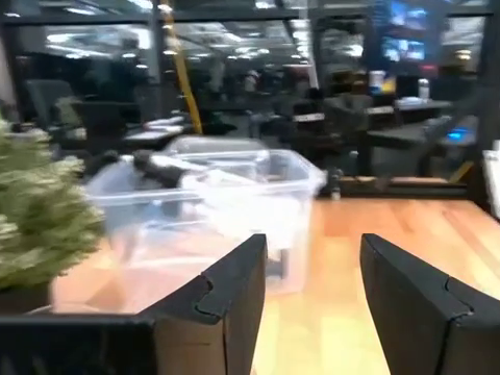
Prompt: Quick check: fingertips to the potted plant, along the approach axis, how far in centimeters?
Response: 16 centimetres

